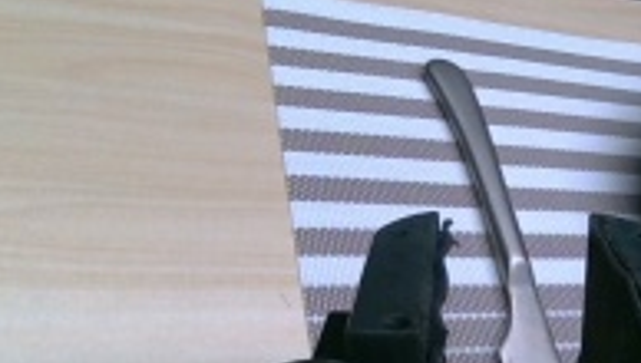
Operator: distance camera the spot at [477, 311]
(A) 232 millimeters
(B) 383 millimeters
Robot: A
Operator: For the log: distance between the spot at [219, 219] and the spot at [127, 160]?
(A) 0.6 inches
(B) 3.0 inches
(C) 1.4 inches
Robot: C
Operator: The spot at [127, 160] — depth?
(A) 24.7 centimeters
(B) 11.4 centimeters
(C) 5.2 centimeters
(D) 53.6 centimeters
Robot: A
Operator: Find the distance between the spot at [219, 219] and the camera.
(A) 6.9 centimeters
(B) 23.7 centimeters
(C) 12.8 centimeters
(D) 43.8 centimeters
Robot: B
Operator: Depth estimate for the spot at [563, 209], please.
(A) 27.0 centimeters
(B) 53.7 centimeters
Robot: A
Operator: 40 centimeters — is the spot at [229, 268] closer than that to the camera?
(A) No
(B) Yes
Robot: B
